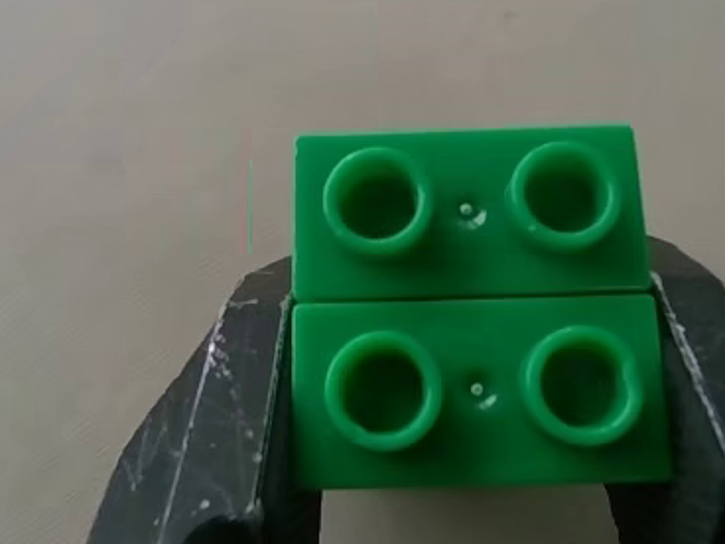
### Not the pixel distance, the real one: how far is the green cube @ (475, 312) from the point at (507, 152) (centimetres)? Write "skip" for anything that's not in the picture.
1.7

